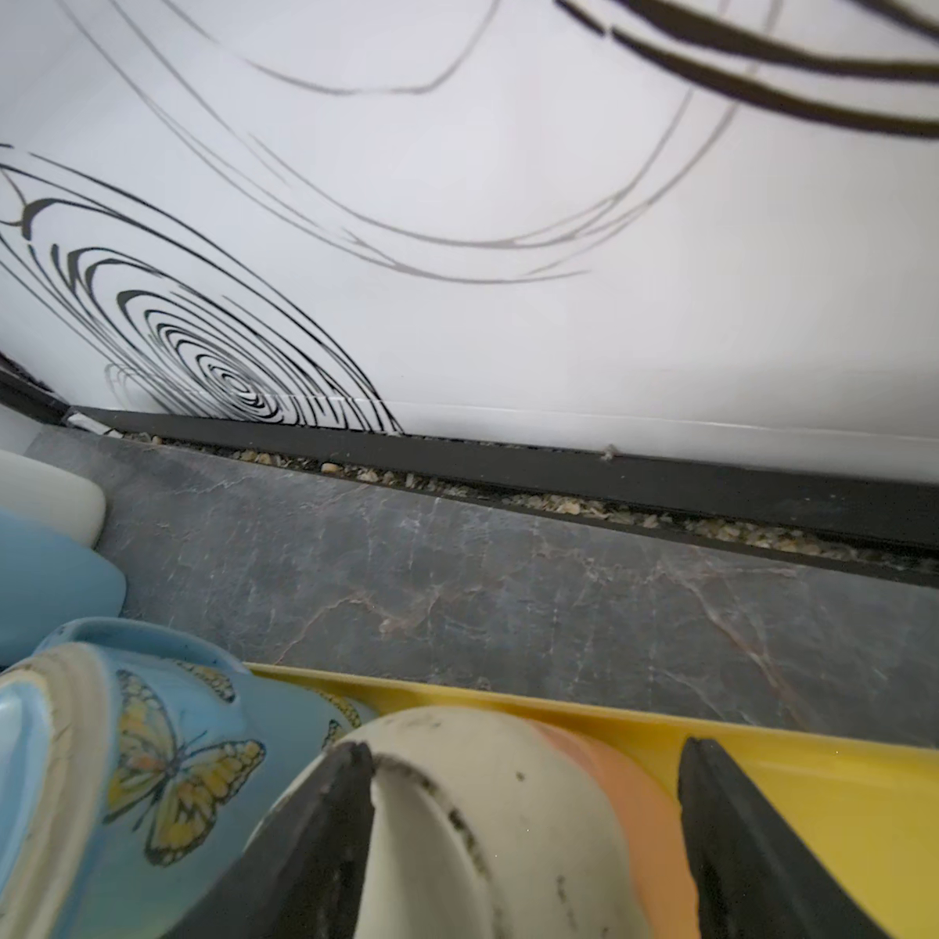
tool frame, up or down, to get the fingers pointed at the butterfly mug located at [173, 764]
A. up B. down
B. down
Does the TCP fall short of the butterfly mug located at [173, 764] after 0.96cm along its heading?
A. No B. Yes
B. Yes
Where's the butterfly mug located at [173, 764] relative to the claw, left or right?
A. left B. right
A. left
